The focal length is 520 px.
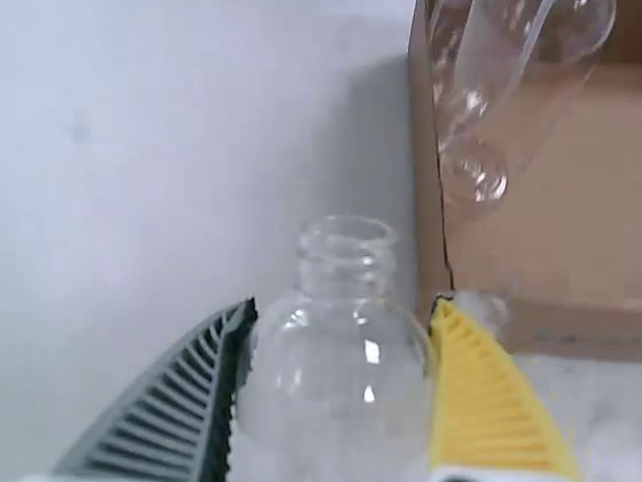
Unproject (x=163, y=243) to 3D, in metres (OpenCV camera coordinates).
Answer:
(-0.066, 0.001, 0.215)

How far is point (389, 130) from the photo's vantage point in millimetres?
238

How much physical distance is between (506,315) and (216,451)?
0.11 metres

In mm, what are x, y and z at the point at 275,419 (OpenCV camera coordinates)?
(-10, 38, 110)

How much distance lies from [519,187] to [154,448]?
188mm

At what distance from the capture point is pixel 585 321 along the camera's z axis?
0.545 feet

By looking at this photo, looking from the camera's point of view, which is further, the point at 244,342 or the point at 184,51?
the point at 184,51

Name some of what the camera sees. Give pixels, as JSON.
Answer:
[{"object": "clear uncapped bottle", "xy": [341, 350]}]

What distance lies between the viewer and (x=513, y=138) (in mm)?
235

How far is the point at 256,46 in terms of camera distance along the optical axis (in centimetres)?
26.5

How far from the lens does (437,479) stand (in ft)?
0.25

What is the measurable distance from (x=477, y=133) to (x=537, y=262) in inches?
2.58

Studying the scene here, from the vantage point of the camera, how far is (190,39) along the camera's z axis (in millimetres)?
268

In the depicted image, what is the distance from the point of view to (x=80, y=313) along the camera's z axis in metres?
0.20

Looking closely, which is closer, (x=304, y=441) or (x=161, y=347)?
(x=304, y=441)

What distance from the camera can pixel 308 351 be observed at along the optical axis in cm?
11.4
